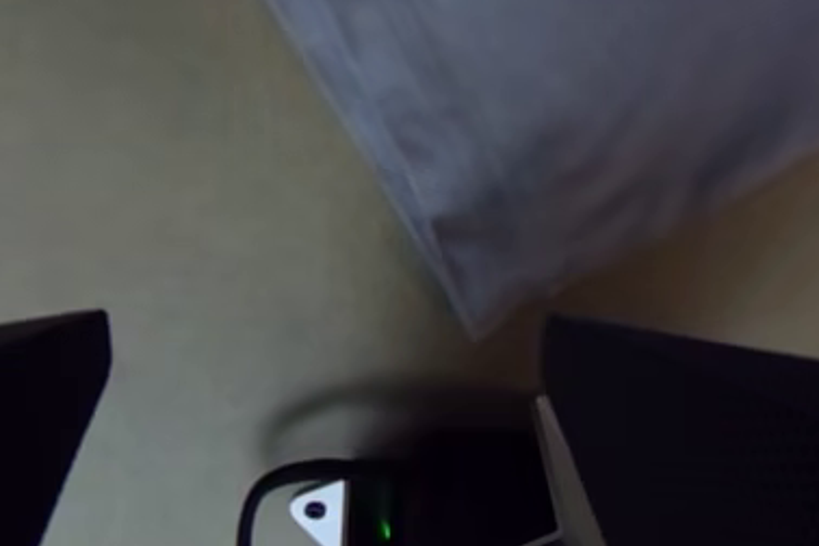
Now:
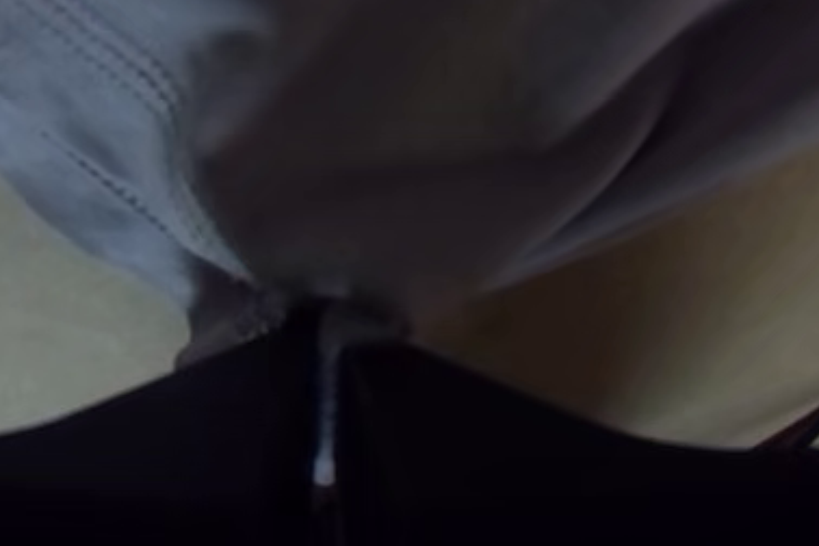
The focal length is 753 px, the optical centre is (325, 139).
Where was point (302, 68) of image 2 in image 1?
[501, 4]
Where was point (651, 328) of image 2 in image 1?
[693, 290]
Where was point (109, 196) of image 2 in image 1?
[374, 68]
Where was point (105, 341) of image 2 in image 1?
[322, 202]
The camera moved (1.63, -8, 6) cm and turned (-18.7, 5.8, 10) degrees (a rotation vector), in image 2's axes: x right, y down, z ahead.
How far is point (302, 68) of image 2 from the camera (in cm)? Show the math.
In image 1: (501, 4)
Lens distortion: small
With the camera's turn undone = (501, 4) rotated by (18.7, -5.8, -10) degrees = (387, -296)
Disparity in y = -296 - 68 = -364 px
Pixels from centre = -296 - 139 = -435 px
Depth = (focal length * move down - pixels from centre * move ahead) / disparity = (753 * (-8) - (-435) * 6) / (-364) = (-6024 - (-2610)) / (-364) = -3414 / (-364) = 9.4 cm
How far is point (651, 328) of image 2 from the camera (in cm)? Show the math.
In image 1: (693, 290)
Lens distortion: too large to triangulate
Depth: about 14.6 cm
